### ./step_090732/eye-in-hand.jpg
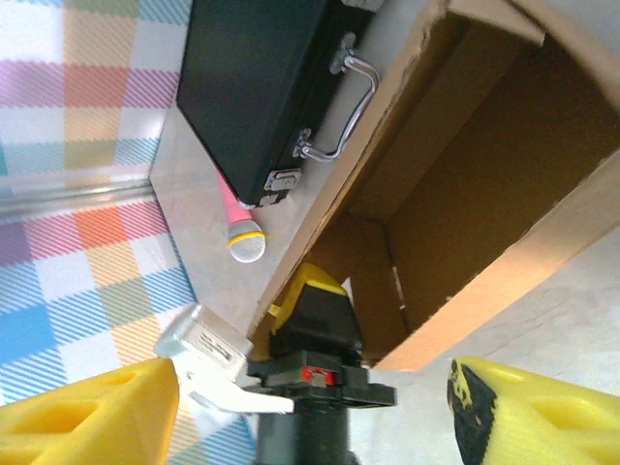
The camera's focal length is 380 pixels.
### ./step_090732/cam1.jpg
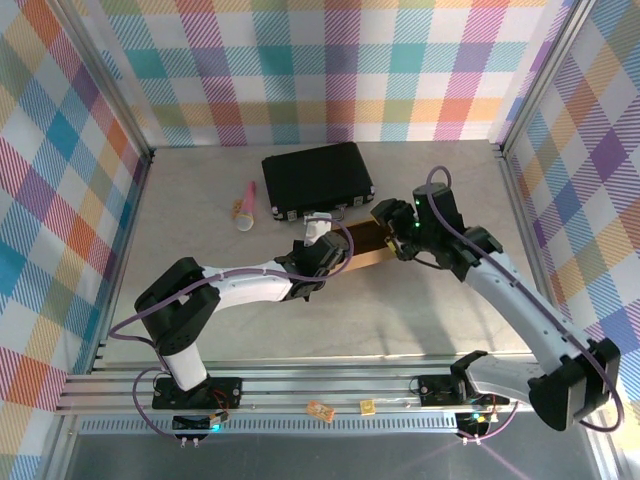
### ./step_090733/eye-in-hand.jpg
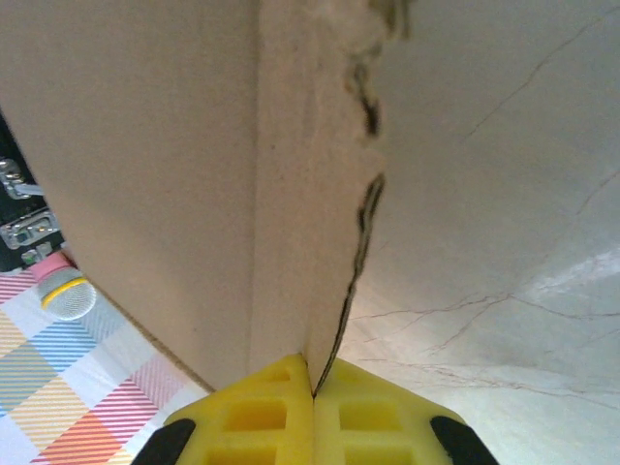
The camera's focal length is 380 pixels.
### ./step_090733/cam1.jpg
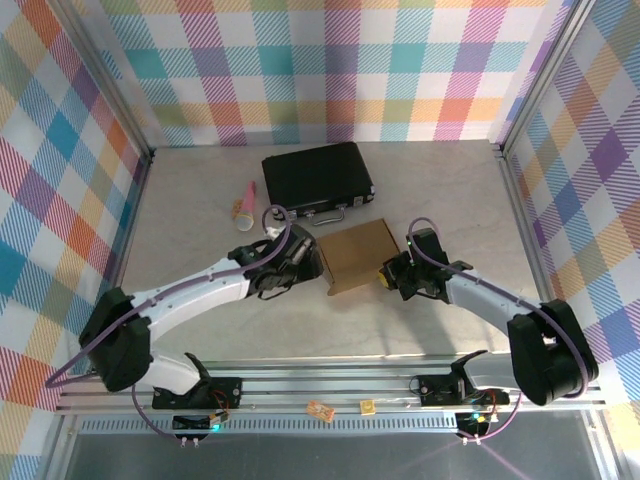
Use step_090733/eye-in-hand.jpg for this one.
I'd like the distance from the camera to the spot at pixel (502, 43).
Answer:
7.4 centimetres.
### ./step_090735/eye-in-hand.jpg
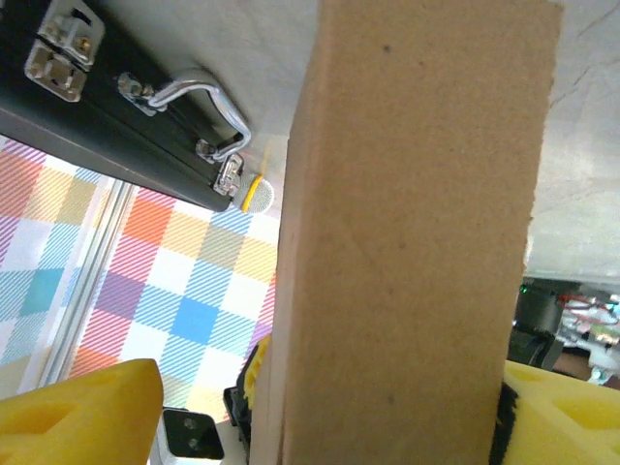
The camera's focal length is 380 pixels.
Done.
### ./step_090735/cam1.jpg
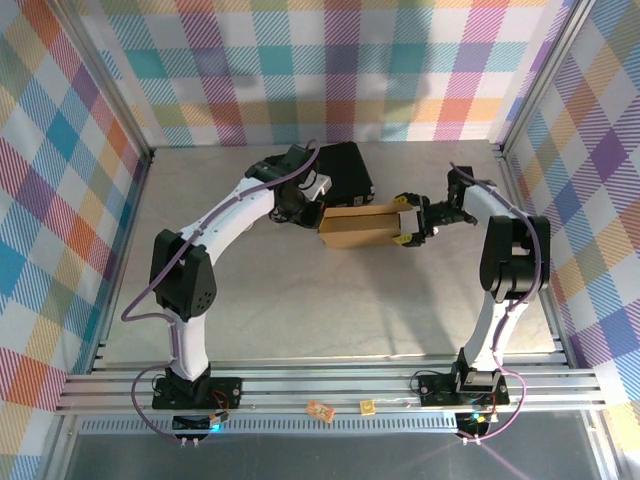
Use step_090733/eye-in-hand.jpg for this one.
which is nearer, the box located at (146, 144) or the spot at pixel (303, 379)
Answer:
The spot at pixel (303, 379).
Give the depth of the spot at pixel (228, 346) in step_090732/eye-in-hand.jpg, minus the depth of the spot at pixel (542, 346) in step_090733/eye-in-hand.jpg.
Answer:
9.5 centimetres.
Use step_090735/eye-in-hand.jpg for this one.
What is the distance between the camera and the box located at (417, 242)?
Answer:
6.7 centimetres.
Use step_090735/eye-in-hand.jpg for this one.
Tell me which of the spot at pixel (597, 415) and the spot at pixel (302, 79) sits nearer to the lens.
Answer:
The spot at pixel (597, 415).
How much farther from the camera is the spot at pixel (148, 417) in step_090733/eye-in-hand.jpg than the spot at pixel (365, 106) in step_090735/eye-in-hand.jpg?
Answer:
64.4 centimetres.
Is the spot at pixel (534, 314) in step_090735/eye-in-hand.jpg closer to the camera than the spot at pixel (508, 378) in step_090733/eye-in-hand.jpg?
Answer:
Nope.
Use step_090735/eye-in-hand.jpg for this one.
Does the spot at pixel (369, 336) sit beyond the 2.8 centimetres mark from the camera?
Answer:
Yep.
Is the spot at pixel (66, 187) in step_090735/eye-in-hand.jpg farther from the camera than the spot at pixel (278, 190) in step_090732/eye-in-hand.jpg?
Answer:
Yep.
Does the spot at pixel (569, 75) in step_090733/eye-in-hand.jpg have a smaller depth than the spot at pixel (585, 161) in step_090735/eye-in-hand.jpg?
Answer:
Yep.
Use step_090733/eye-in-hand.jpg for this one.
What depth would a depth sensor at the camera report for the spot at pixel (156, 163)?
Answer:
15.3 centimetres.
